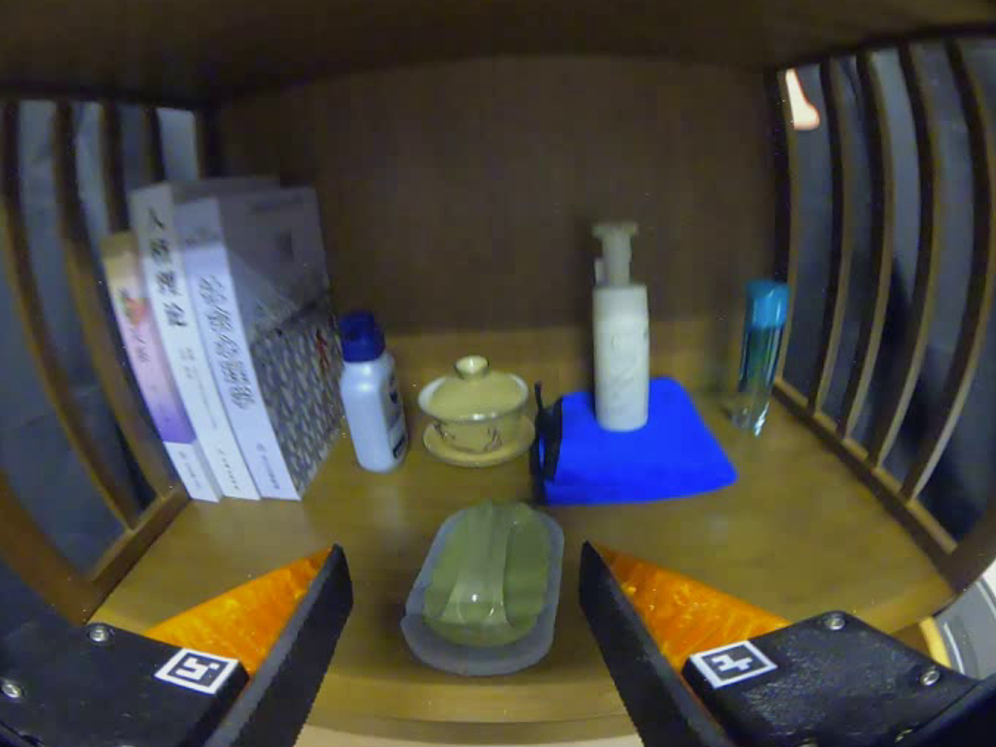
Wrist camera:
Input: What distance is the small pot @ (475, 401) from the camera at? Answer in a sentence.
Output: I'd say 33.8 cm.
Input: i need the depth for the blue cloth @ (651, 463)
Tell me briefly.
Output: 30.9 cm from the camera.
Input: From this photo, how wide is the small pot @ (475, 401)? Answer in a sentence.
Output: I'd put it at 7.2 cm.
